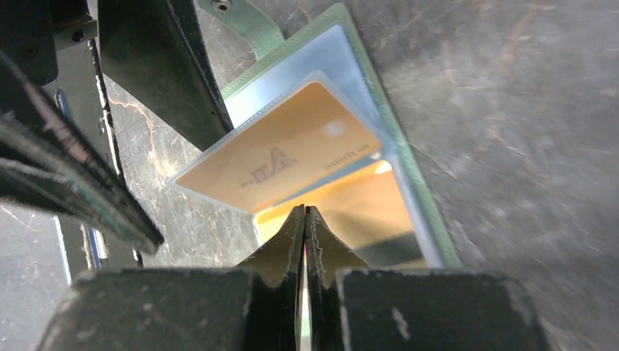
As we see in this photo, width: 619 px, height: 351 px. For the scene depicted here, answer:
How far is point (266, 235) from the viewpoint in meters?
0.182

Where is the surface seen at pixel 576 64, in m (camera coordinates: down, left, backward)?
(-0.043, -0.104, -0.121)

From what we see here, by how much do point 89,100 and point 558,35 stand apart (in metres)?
0.344

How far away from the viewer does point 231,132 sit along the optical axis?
0.432ft

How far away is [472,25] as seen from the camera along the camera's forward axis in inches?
5.39

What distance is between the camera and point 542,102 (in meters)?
0.127

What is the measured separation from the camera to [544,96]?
0.126 m

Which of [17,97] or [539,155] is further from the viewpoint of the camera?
[539,155]

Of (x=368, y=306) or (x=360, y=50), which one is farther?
(x=360, y=50)

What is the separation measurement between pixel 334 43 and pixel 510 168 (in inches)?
3.94

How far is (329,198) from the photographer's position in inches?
6.34

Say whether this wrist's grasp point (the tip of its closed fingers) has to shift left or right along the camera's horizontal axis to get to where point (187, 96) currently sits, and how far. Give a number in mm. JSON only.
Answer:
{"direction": "left", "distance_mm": 48}

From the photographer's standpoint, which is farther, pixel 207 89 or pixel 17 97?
pixel 207 89

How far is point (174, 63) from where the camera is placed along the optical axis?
0.121 m

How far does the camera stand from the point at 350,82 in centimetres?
15.6

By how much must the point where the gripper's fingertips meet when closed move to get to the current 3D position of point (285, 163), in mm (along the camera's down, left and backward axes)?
(-23, 9, 2)

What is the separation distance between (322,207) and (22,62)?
13.4 centimetres

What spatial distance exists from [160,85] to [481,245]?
0.156 meters

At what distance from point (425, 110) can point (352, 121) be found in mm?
41

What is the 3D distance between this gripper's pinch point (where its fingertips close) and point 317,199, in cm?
1.7

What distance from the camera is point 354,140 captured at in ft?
0.464

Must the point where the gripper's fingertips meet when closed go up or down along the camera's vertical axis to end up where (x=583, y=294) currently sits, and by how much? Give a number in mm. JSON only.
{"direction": "down", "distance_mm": 30}

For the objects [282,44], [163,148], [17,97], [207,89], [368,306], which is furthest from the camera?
[163,148]

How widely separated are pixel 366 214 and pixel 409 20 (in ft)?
0.311

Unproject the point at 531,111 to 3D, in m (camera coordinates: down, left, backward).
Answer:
(-0.027, -0.092, -0.129)

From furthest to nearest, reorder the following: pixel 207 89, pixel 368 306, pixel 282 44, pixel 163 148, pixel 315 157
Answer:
pixel 163 148 → pixel 282 44 → pixel 315 157 → pixel 207 89 → pixel 368 306

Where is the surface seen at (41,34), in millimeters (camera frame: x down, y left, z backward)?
(-51, 96, -113)
